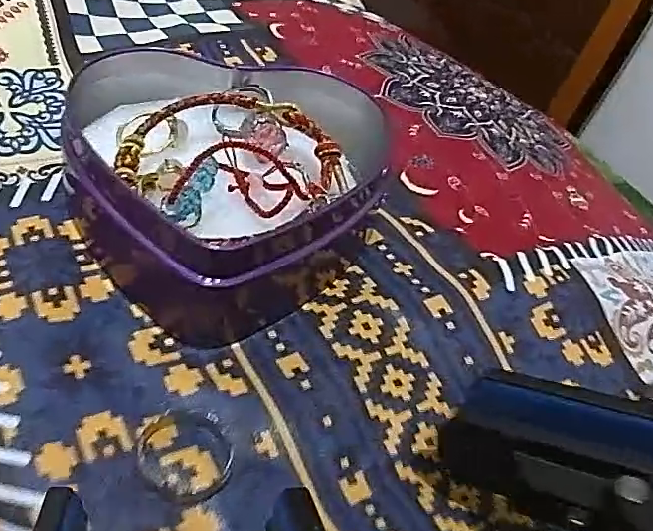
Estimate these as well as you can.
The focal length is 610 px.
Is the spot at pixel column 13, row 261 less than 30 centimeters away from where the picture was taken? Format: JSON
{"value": true}

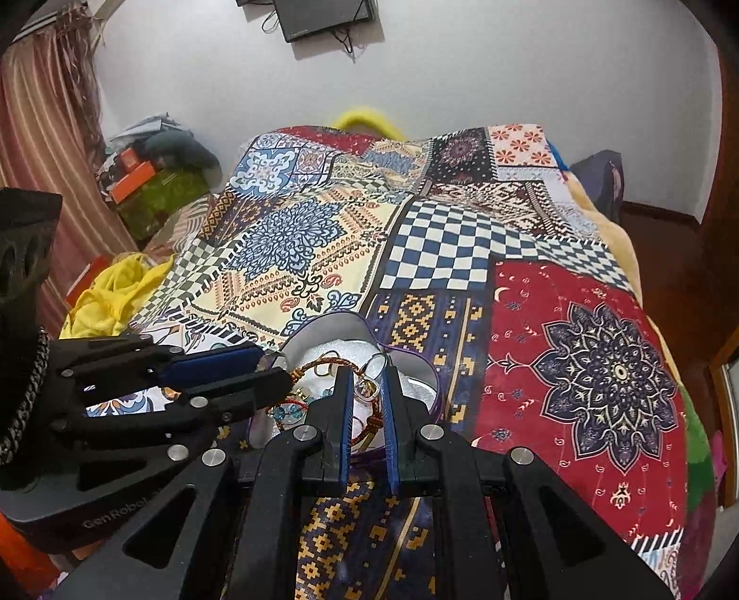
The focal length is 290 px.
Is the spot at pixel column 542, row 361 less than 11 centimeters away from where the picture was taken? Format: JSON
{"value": false}

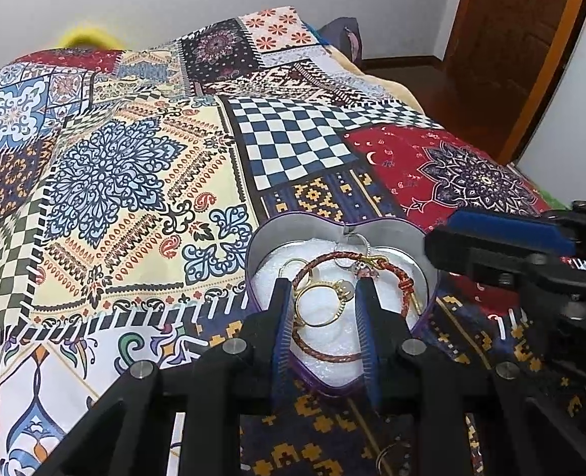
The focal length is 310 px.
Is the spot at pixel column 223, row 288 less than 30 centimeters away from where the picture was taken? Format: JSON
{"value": true}

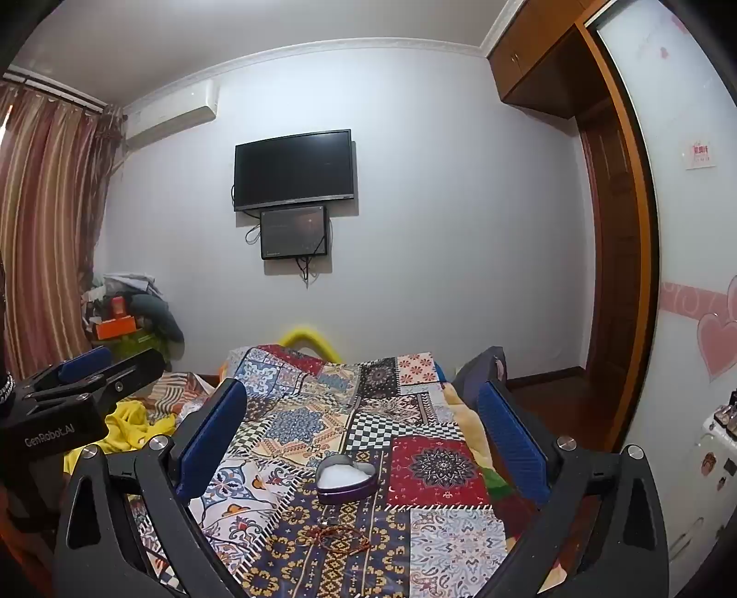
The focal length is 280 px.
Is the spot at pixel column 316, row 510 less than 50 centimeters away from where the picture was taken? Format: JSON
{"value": true}

